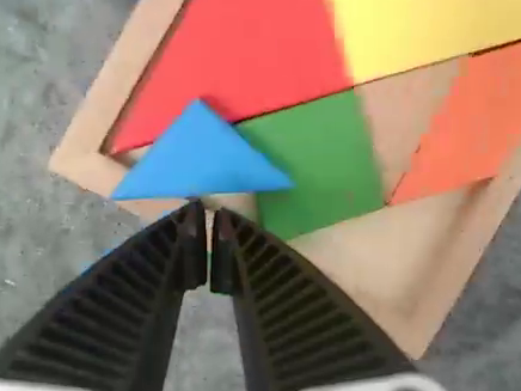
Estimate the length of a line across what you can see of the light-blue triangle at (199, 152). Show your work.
Actual size ≈ 2.5 cm
Endpoints: (195, 99), (203, 195)
Apparent size = √((203 - 195)² + (195 - 99)²) = 96 px
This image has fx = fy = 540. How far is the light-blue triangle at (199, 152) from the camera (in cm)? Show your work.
Depth = focal length × actual size / apparent size = 540 × 2.5 / 96 = 14.1 cm
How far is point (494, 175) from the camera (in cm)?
15.7
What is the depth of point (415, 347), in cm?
15.9
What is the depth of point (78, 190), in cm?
15.1
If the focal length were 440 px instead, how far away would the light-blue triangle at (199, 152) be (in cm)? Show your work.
Depth = focal length × actual size / apparent size = 440 × 2.5 / 96 = 11.5 cm
